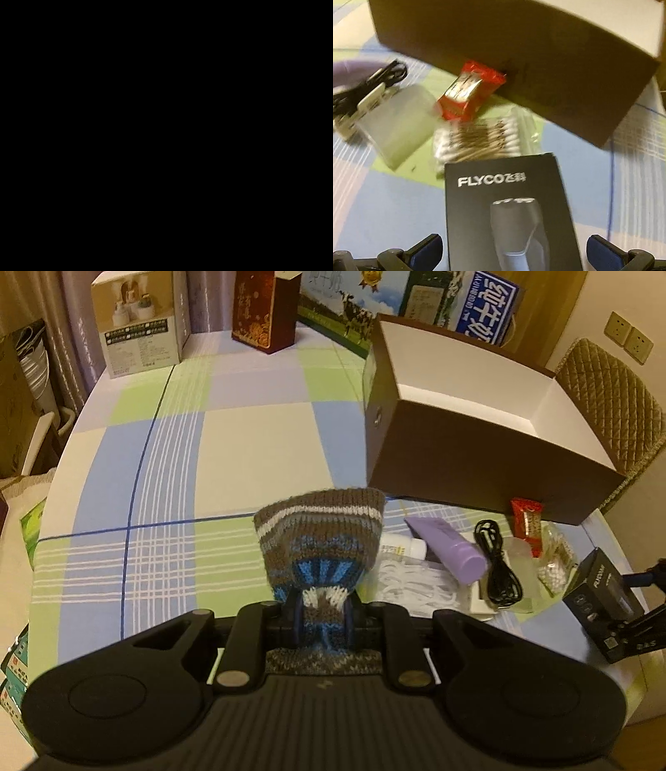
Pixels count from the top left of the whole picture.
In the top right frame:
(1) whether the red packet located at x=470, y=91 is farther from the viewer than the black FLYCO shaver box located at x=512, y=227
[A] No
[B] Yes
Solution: B
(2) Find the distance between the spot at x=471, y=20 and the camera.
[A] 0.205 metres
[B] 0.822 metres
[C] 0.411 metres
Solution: A
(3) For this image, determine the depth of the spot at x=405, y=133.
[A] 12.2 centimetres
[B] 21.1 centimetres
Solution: B
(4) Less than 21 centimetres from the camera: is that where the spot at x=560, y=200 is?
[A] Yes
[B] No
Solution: A
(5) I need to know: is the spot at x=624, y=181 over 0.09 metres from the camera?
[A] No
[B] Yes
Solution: B
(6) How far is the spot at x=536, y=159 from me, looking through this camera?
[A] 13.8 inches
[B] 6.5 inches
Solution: B
